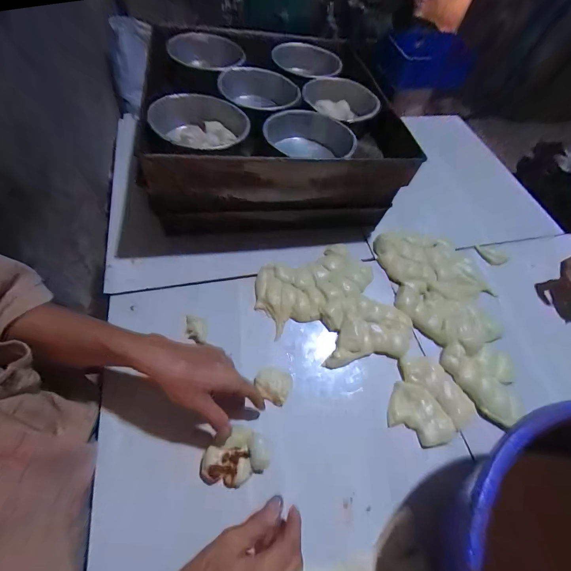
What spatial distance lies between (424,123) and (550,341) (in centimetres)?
72.7

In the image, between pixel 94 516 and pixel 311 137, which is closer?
pixel 94 516

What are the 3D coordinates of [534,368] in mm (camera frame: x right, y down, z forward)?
(517, 172, 571)

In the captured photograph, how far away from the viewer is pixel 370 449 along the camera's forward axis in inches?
15.37

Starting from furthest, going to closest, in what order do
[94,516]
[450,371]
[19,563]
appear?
[450,371]
[94,516]
[19,563]

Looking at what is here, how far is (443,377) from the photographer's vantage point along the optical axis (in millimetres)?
442

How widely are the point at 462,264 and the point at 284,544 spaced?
54.2cm

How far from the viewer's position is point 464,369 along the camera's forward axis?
0.447 metres

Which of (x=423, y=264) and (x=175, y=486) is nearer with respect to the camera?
(x=175, y=486)

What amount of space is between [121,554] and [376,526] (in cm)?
30.5

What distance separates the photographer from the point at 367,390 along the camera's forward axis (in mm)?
425

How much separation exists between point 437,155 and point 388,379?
35.11 inches

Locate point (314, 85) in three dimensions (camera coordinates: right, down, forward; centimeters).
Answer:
(6.0, -42.0, 57.7)

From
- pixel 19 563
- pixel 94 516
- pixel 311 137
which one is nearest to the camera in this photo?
pixel 19 563

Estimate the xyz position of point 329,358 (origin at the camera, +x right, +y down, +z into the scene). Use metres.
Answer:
(0.069, 0.116, 0.437)

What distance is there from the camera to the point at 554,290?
0.538 metres

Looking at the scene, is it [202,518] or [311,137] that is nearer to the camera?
[202,518]

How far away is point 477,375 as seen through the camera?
446 millimetres

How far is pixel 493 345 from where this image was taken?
611mm

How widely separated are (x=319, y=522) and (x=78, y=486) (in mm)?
289

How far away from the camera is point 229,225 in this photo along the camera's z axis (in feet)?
1.693

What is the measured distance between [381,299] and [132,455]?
46.5 cm

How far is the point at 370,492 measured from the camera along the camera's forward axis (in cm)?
36.3
